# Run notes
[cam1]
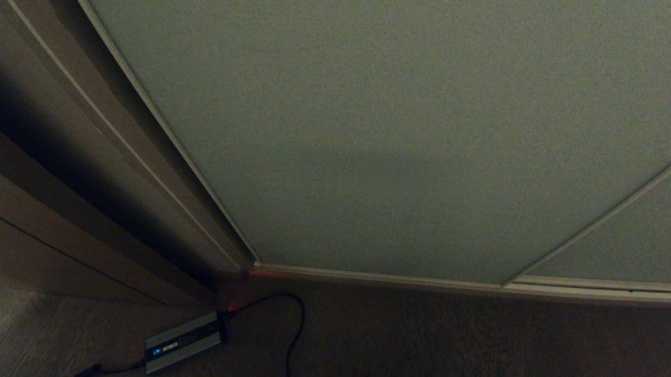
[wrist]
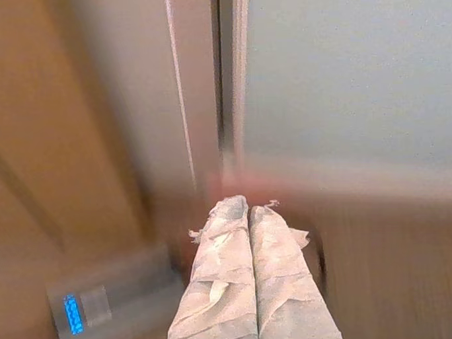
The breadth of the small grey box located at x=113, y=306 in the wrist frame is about 8.2 inches.
